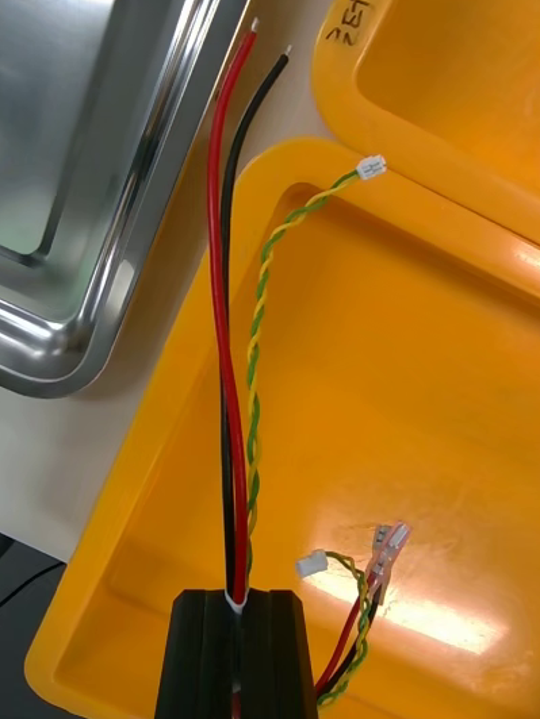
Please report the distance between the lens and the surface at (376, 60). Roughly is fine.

about 22 cm

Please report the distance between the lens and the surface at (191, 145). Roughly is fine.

about 22 cm

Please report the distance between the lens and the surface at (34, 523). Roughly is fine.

about 32 cm

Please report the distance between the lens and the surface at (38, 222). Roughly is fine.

about 25 cm

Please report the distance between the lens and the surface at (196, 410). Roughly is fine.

about 29 cm

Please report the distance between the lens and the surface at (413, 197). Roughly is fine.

about 18 cm

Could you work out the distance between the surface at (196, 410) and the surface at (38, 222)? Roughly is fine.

about 12 cm

